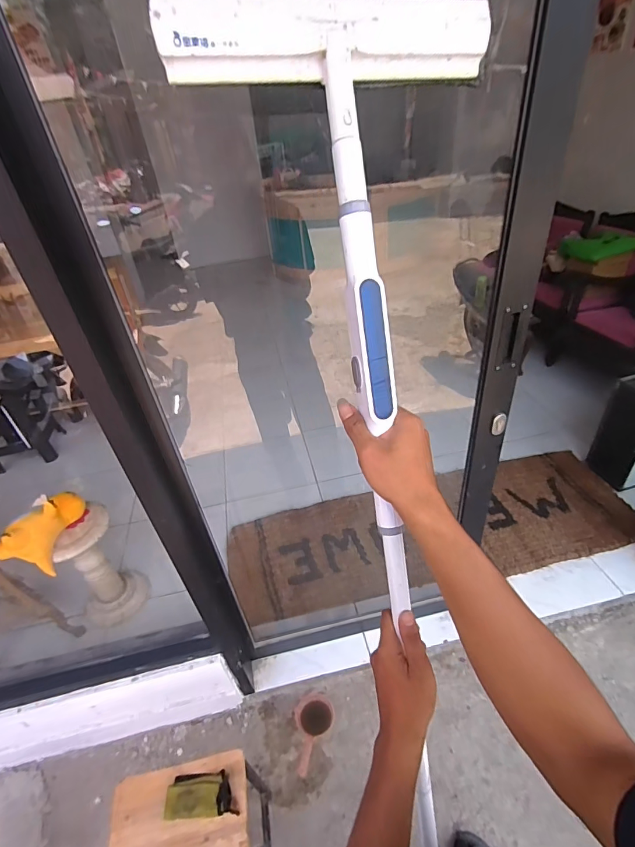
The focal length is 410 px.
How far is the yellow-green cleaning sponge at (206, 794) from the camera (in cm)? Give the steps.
Endpoints: (164, 807), (235, 799)
Physical size ≈ 15.6 cm
Size in the image = sqrt((235 - 164)^2 + (807 - 799)^2) = 71 px
Depth = focal length * physical size / size in the image = 410 * 15.6 / 71 = 90.1 cm
